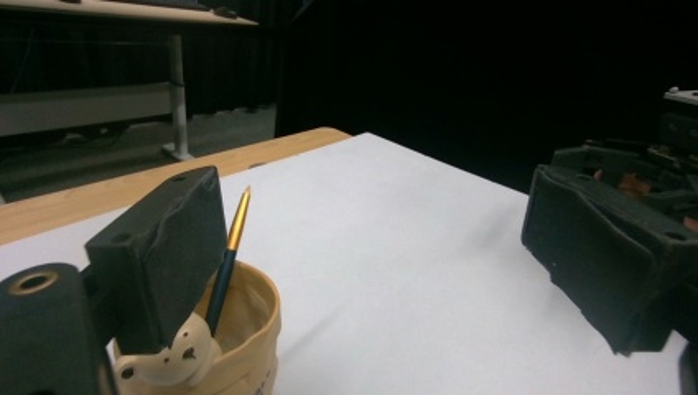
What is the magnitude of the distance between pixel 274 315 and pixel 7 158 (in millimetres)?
2099

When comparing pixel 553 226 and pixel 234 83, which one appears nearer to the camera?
pixel 553 226

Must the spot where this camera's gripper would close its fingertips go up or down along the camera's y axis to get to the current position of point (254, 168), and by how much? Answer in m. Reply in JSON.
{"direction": "up", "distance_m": 0.035}

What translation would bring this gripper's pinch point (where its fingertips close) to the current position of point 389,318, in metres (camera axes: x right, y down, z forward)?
(0.029, 0.105, 0.190)

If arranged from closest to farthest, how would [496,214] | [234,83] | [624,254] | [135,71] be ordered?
[624,254] → [496,214] → [135,71] → [234,83]

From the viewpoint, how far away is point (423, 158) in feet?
2.07

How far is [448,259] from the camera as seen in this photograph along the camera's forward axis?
386mm

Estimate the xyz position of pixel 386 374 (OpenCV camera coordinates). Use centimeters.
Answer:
(2.6, 12.5, 25.2)

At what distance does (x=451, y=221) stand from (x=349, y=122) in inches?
35.58

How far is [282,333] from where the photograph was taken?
10.50 inches

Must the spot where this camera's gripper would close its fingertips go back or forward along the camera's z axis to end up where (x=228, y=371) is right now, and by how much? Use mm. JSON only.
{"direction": "forward", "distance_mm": 55}

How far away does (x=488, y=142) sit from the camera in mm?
950

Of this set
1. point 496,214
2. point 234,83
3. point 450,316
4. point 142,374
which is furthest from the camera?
point 234,83

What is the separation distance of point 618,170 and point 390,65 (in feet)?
2.89

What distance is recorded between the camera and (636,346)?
7.0 cm

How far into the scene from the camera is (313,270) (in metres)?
0.33

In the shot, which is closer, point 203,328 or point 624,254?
point 624,254

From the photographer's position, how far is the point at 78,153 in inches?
69.30

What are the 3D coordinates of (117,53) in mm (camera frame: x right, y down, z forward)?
(-1066, -665, 1633)

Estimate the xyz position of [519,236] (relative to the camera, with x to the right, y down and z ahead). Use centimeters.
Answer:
(21.7, 4.9, 45.5)

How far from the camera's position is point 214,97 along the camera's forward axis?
2.37m

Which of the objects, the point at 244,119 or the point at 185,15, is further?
the point at 244,119

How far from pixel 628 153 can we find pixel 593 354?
0.19m

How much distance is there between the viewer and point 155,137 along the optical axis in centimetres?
207.0

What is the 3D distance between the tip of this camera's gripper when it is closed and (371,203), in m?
0.36

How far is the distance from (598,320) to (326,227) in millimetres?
330

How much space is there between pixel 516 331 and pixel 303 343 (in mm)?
185
